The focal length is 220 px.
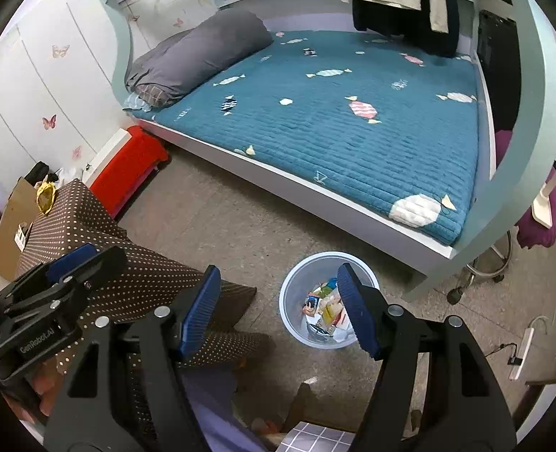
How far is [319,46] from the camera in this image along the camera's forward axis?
0.878 m

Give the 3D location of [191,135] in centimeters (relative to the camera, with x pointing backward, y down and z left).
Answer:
(-74.8, -34.1, 33.1)

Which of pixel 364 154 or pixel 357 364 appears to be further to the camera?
pixel 357 364

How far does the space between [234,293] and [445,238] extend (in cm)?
58.3

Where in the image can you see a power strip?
(524, 352)

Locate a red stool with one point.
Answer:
(131, 166)

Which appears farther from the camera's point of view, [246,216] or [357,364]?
[246,216]

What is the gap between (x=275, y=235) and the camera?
0.924 metres

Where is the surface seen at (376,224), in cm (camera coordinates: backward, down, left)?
(-43.0, 0.0, -20.6)

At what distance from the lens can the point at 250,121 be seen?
0.643 meters

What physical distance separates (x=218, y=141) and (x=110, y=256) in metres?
0.624

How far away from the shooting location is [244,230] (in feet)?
3.200

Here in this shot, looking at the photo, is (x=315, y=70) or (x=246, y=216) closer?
(x=315, y=70)

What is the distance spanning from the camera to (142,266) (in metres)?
0.314

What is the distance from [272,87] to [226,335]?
0.846 metres

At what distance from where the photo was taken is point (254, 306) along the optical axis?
0.807 m

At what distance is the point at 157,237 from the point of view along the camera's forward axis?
1101 millimetres

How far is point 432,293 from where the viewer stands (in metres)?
0.635

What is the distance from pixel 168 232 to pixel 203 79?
86.2cm
